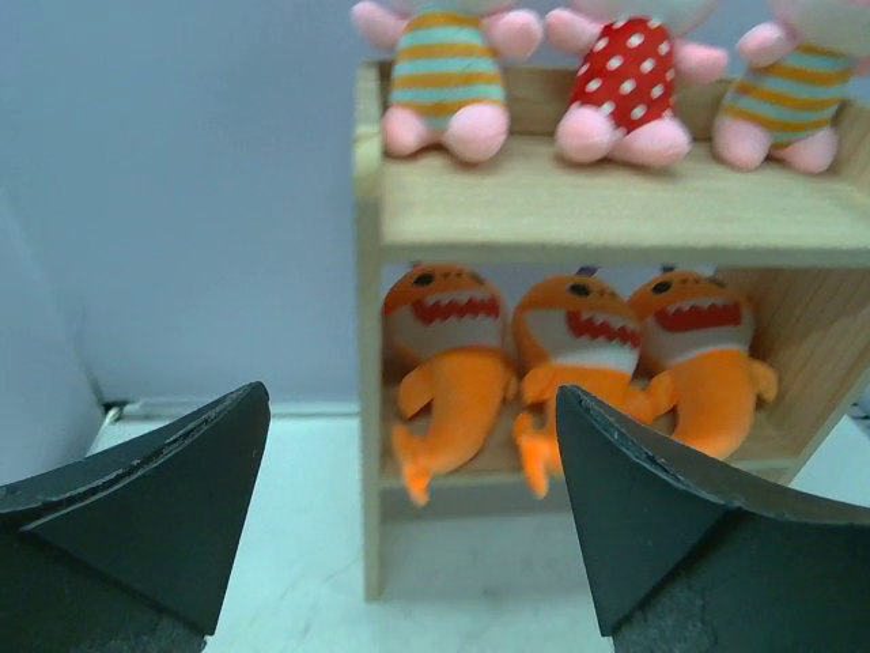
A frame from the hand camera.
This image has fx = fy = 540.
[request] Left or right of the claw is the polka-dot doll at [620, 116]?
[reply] Right, that's it.
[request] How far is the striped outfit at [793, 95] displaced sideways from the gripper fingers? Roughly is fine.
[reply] From here, 27cm to the right.
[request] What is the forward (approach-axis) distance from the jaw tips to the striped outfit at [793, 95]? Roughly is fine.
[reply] About 31cm, forward only.
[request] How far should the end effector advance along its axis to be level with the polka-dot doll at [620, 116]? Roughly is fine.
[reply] Looks like 28cm.
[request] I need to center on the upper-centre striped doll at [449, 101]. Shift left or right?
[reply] Pretty sure it's right.
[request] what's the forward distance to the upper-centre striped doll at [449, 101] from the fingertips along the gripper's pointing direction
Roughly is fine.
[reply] 28cm forward.
